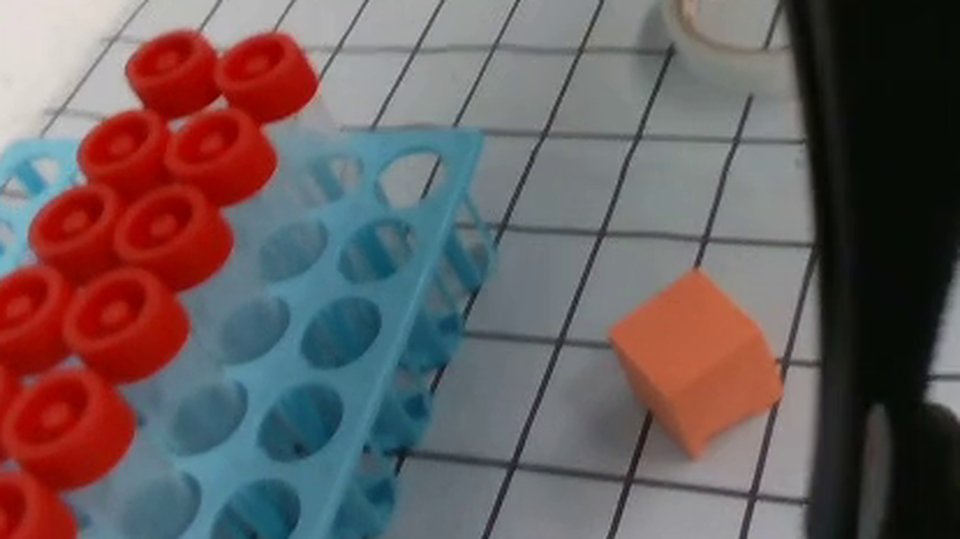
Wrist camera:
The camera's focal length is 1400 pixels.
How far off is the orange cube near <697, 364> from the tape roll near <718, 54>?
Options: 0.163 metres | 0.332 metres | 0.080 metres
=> 0.163 metres
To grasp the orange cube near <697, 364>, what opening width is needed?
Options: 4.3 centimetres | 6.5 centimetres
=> 4.3 centimetres
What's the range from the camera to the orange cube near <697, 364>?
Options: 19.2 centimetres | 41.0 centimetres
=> 41.0 centimetres
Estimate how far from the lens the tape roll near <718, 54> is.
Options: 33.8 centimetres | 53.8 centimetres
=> 53.8 centimetres
